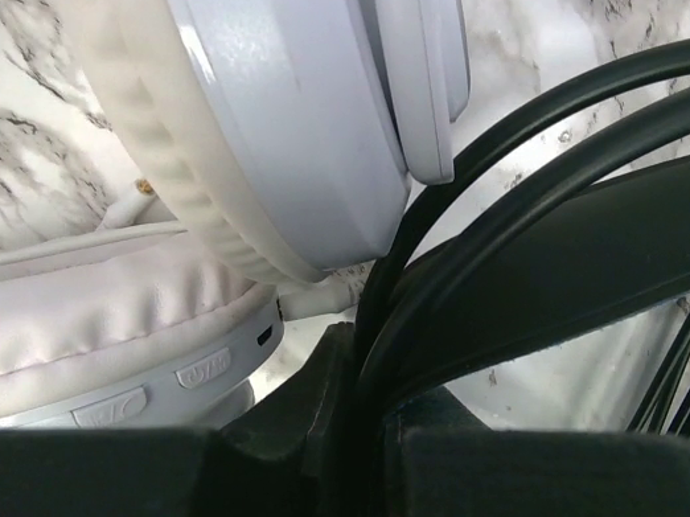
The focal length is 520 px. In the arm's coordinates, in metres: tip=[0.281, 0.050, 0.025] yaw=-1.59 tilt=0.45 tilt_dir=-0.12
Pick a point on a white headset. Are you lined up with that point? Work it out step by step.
White headset: pixel (276, 86)
Spot straight below the gripper: (373, 316)
Gap right in the picture ≈ -0.009 m
Gap up in the picture ≈ 0.074 m
Picture right, in the arm's axes = (cos(yaw), sin(yaw)) = (cos(-1.59), sin(-1.59)) = (-0.019, -1.000)
Picture up, in the arm's axes = (-sin(yaw), cos(yaw)) = (1.000, -0.019)
Move = gap right × picture right + gap up × picture up = -0.009 × (-0.019, -1.000) + 0.074 × (1.000, -0.019) = (0.074, 0.008) m
Goal = tip + move = (0.281, 0.050) + (0.074, 0.008) = (0.355, 0.058) m
Length of the move = √(0.074² + 0.008²) = 0.074 m
Lined up (within 0.02 m)? 0.074 ≥ 0.02, so no
